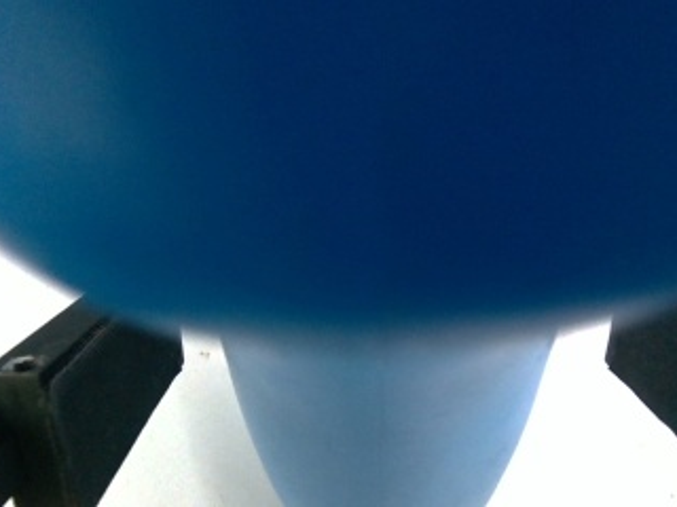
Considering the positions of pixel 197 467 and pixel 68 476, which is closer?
pixel 68 476

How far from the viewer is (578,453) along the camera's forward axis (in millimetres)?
137

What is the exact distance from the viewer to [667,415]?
7.8cm

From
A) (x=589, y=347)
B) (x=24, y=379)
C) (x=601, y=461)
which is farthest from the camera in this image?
(x=589, y=347)

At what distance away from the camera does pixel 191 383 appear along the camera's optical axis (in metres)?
0.162

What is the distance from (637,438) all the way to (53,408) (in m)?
0.155

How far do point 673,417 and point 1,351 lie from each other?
20.9 cm

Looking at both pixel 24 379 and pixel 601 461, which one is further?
pixel 601 461

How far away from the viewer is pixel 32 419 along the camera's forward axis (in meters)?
0.061

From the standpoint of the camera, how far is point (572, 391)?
148 mm

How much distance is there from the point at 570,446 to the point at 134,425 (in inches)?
4.92

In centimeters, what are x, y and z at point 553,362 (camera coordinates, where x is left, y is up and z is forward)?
(-7.3, -3.7, 15.5)

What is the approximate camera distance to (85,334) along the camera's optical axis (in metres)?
0.069

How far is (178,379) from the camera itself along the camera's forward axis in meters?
0.163

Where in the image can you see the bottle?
(358, 191)

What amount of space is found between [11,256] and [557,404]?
0.743ft

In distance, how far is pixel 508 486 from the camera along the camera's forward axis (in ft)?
0.419

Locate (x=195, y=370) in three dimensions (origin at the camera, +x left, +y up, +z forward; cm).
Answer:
(5.1, -4.2, 16.4)
